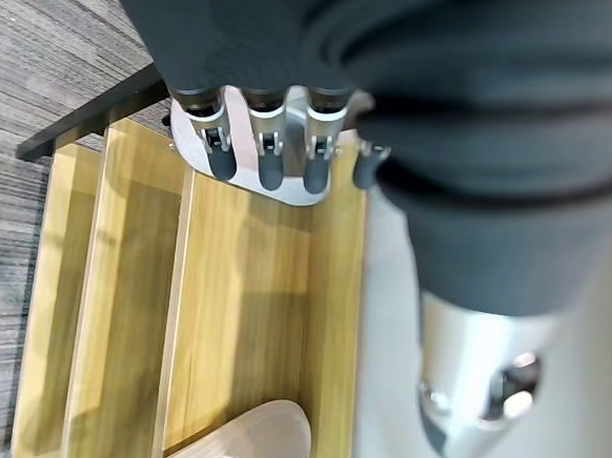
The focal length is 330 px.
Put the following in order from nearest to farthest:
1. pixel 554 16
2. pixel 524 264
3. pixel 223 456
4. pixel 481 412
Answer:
pixel 554 16
pixel 524 264
pixel 481 412
pixel 223 456

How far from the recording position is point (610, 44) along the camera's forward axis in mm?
42

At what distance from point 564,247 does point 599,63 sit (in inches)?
1.29

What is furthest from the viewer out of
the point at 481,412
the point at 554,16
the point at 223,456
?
the point at 223,456

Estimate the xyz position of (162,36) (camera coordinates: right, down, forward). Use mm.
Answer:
(-28, -38, 66)

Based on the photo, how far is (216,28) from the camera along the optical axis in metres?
0.062

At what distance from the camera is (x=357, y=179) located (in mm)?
148

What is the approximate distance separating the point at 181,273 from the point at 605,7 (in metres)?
0.262

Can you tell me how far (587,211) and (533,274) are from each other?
0.019 metres

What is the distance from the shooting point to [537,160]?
0.049 metres

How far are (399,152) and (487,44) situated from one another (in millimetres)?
22

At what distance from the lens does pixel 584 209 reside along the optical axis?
0.054 meters

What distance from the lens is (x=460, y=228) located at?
0.062 meters

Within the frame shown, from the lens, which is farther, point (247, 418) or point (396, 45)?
point (247, 418)

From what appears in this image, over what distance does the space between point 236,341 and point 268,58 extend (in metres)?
0.287

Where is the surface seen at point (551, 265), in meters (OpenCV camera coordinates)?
(0.050, 0.007, 0.065)

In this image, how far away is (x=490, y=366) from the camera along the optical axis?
0.309ft

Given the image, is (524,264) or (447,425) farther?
(447,425)

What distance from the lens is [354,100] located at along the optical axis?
0.149m

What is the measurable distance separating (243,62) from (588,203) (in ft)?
0.229

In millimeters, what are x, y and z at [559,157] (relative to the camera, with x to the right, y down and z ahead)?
(38, -11, 48)

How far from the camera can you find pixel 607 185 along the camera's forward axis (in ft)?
0.173

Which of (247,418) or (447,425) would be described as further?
(247,418)
